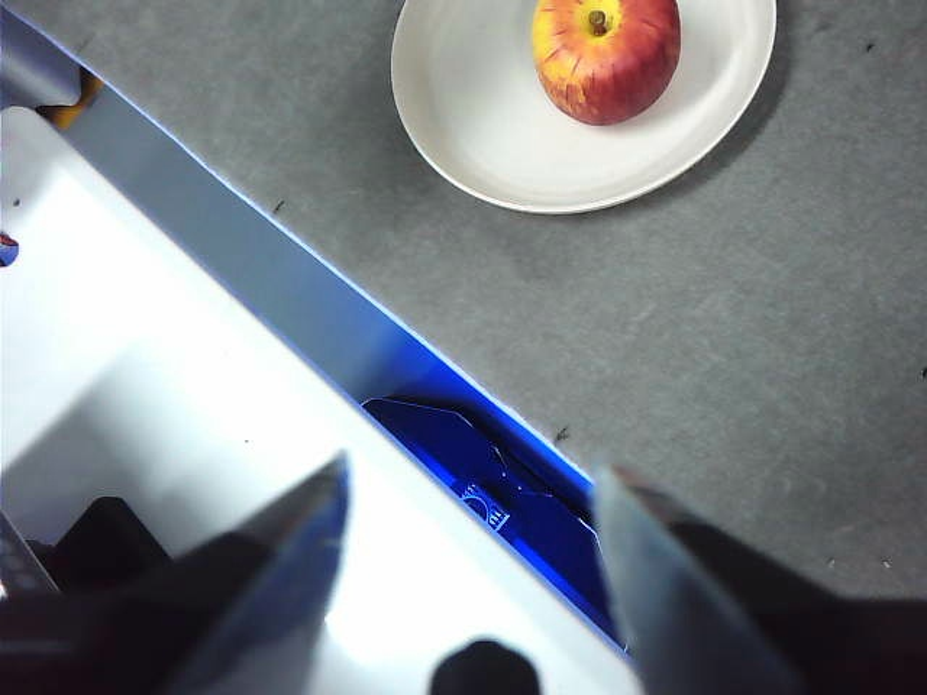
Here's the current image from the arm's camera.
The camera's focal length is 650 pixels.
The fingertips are 19.1 centimeters off the work surface.
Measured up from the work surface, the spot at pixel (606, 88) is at 4.6 centimeters.
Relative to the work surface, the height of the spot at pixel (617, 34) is 6.1 centimeters.
